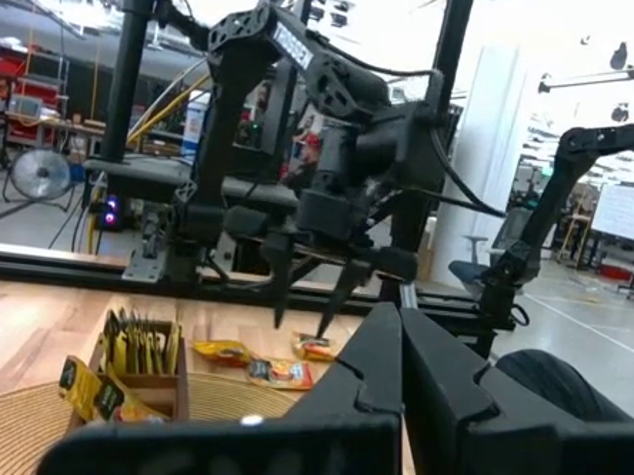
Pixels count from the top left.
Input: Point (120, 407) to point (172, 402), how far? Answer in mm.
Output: about 48 millimetres
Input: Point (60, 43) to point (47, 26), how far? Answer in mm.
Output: about 173 millimetres
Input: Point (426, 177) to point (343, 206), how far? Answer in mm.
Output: about 79 millimetres
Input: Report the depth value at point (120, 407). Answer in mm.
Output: about 349 millimetres
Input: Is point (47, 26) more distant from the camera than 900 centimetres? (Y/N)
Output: N
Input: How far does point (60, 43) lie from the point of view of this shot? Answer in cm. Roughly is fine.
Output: about 423 centimetres
